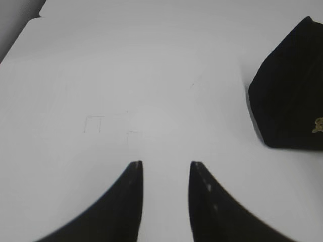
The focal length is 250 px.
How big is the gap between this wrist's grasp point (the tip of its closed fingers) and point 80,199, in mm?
226

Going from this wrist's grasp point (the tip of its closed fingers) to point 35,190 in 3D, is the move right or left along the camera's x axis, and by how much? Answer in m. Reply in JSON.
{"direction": "left", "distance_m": 0.159}

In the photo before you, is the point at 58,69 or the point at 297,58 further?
the point at 58,69

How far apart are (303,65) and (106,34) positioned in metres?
0.402

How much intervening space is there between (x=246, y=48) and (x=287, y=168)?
0.293 metres

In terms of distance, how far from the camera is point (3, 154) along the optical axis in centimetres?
33.9

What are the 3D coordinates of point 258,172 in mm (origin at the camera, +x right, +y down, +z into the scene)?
(135, 82, 352)

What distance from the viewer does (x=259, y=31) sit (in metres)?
0.599

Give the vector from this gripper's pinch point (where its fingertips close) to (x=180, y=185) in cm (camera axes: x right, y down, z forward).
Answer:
(2.2, 6.2, 20.7)

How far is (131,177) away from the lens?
0.098m

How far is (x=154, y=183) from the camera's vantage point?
32.7cm

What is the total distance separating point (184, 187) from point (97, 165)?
120 mm

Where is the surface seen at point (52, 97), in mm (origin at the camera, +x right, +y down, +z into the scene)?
(-183, -26, 413)

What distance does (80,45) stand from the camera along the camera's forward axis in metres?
0.518

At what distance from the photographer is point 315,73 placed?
0.966 feet

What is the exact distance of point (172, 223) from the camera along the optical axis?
296 millimetres

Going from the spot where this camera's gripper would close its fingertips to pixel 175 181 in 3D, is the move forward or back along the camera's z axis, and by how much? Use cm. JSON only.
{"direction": "forward", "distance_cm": 21.0}

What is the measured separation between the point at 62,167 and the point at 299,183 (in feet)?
1.063

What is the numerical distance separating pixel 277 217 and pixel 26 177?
0.321 metres

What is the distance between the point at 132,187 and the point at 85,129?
0.303 meters

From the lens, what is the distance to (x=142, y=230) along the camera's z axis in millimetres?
287

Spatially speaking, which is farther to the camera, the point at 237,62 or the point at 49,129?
the point at 237,62

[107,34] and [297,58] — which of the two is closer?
[297,58]

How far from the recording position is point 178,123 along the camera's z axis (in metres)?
0.395

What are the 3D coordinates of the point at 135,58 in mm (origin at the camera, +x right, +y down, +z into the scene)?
(-56, -111, 499)
